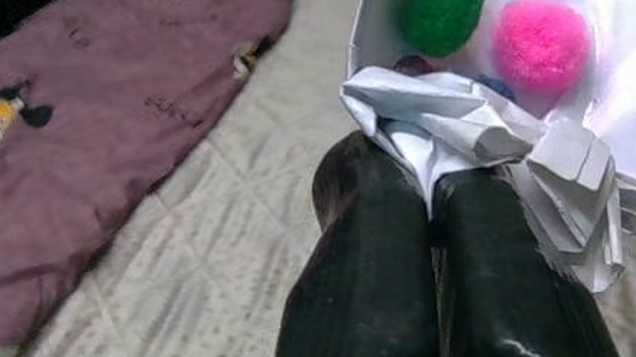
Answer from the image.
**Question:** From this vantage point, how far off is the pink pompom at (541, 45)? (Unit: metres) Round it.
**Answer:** 0.12

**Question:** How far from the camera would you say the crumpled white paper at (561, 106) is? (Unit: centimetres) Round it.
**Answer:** 12

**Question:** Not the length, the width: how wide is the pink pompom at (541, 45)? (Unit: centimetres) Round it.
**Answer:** 2

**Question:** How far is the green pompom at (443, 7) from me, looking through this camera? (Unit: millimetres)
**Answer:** 116

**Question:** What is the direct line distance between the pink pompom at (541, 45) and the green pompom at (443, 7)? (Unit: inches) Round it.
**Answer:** 1

